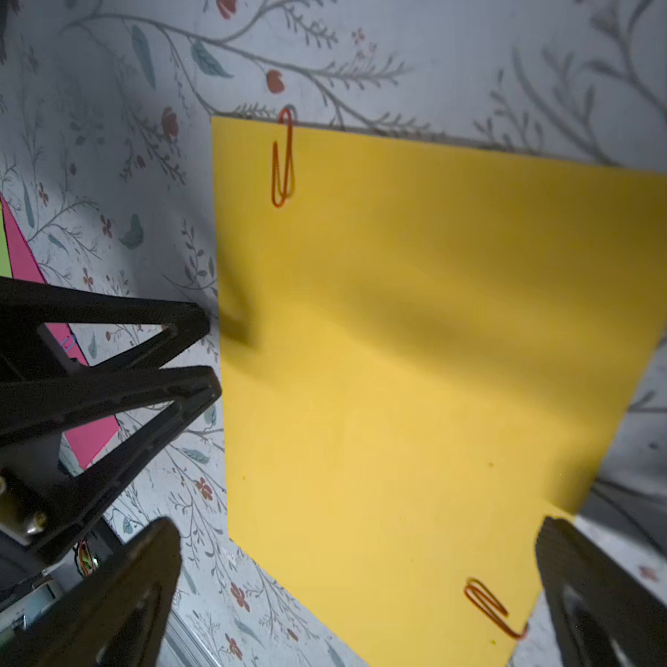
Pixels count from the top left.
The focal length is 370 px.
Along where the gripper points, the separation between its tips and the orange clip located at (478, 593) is 0.5 inches.
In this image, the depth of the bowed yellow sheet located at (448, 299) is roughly 4.1 inches.
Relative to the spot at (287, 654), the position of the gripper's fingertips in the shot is higher.
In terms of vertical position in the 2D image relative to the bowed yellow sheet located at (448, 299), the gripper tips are further down.
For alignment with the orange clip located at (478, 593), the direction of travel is right.
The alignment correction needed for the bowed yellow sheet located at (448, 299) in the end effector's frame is 0.9 inches right and 1.9 inches up.
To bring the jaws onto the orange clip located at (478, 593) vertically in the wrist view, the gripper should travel 1.7 inches down.
